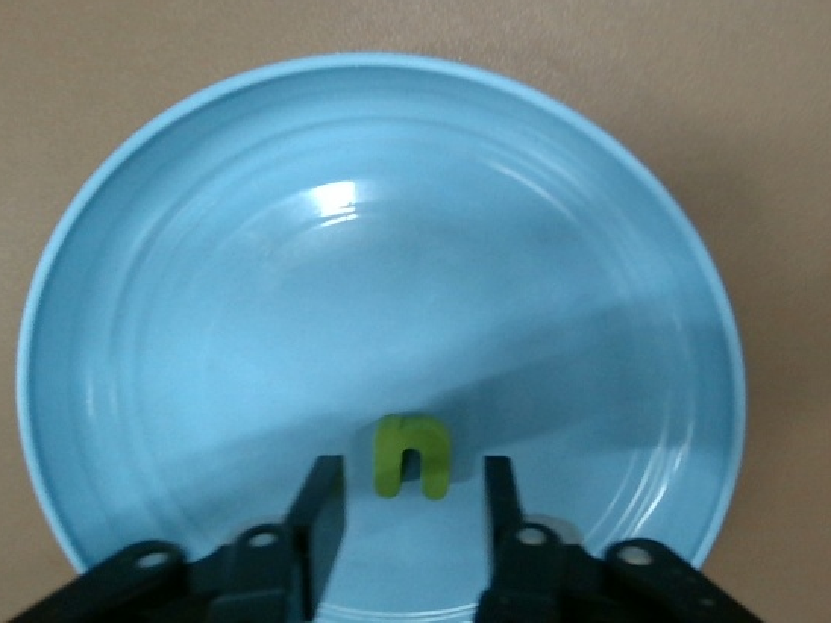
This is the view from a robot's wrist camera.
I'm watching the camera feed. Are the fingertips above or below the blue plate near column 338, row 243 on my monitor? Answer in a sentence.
The fingertips appear below the blue plate near column 338, row 243 in the image.
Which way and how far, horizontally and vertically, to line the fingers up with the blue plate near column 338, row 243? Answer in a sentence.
Translate 2.1 cm left and 6.8 cm up.
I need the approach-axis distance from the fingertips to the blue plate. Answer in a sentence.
That'd be 1.1 cm.
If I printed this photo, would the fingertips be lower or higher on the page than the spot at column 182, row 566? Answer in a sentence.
The fingertips are higher in the photo.
